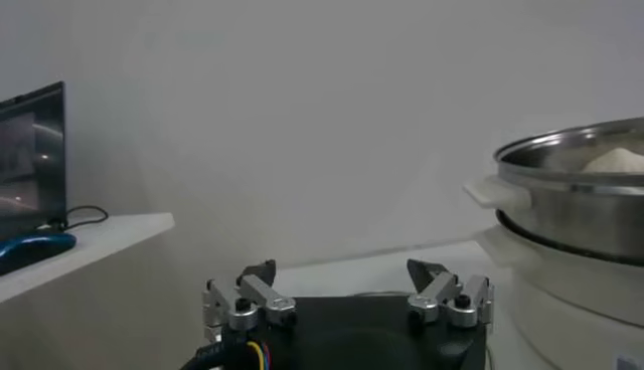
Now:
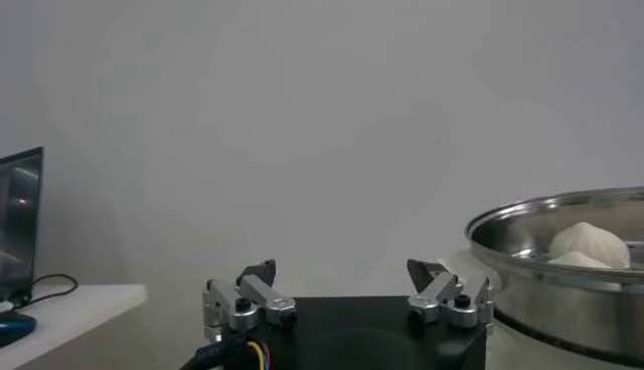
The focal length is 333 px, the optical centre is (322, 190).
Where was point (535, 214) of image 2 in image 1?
[567, 144]
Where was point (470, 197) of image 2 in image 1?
[495, 135]
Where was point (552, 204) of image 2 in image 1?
[589, 134]
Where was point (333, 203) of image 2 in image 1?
[353, 141]
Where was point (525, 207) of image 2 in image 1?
[559, 137]
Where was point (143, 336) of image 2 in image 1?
[170, 270]
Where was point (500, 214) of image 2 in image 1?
[532, 144]
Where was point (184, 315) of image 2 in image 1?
[208, 251]
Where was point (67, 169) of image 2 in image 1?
[88, 109]
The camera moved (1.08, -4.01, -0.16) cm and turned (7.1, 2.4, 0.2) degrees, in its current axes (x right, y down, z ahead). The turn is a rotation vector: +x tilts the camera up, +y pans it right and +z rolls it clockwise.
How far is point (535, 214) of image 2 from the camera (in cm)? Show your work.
Same point in image 1: (567, 144)
Lens distortion: small
Corrected for the turn = (567, 144) rotated by (-7.1, -2.4, -0.2) degrees = (544, 185)
Disparity in y = 185 − 214 = -29 px
Pixels from centre = 185 − 190 = -5 px
Depth = (focal length × move down − pixels from centre × move ahead) ÷ disparity = (333 × (-4.01) − (-5) × (-0.16)) ÷ (-29) = (-1335.33 − 0.8) ÷ (-29) = -1336.13 ÷ (-29) = 46.1 cm
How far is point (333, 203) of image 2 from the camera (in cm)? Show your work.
Same point in image 1: (353, 141)
Lens distortion: small
Corrected for the turn = (353, 141) rotated by (-7.1, -2.4, -0.2) degrees = (339, 183)
Disparity in y = 183 − 203 = -20 px
Pixels from centre = 183 − 190 = -7 px
Depth = (focal length × move down − pixels from centre × move ahead) ÷ disparity = (333 × (-4.01) − (-7) × (-0.16)) ÷ (-20) = (-1335.33 − 1.12) ÷ (-20) = -1336.45 ÷ (-20) = 66.8 cm
